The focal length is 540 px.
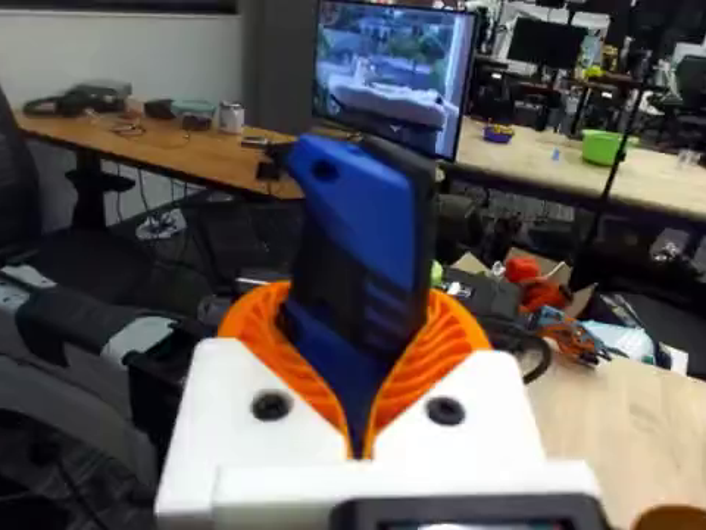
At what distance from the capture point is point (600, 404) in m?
0.721

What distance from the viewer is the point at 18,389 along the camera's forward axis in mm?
443

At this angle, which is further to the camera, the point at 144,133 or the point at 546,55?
the point at 546,55

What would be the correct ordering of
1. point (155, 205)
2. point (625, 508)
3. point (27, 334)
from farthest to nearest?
1. point (155, 205)
2. point (625, 508)
3. point (27, 334)

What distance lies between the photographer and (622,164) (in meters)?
2.298

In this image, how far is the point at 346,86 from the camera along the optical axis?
5.263 feet

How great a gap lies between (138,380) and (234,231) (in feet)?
2.192

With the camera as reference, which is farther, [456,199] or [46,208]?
[456,199]

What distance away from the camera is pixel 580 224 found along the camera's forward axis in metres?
2.661

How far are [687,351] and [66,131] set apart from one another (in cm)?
203.4

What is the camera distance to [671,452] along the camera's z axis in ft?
2.158

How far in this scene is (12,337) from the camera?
41.5 centimetres

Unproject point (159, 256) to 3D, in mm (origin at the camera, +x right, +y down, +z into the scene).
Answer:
(-913, -39, 2518)

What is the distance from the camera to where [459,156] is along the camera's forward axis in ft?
6.906

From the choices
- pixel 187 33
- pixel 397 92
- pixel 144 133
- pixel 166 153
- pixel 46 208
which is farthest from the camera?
pixel 187 33

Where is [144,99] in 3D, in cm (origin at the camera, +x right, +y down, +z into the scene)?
(-98.0, -78.1, 249.7)

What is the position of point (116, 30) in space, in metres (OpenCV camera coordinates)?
(-1.003, -0.998, 2.244)

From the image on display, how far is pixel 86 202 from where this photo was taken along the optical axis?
1822mm

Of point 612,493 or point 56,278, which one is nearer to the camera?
point 612,493

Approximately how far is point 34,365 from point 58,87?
2.005m

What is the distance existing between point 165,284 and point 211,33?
56.04 inches

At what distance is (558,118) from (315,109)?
325.6 cm

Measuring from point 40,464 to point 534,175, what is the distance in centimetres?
186.3
